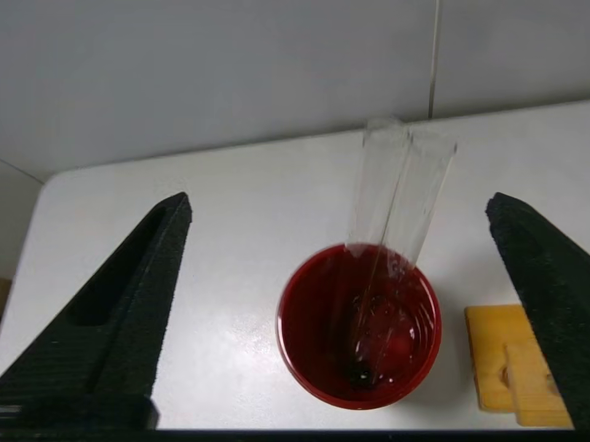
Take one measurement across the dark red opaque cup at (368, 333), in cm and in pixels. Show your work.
Real span: about 8.1 cm
Edge pixels: (286, 286), (430, 368)
Apparent span = sqrt((430 - 286)^2 + (368 - 286)^2) = 166 px
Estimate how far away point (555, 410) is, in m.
0.167
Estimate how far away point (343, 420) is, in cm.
26.4
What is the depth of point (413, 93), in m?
0.311
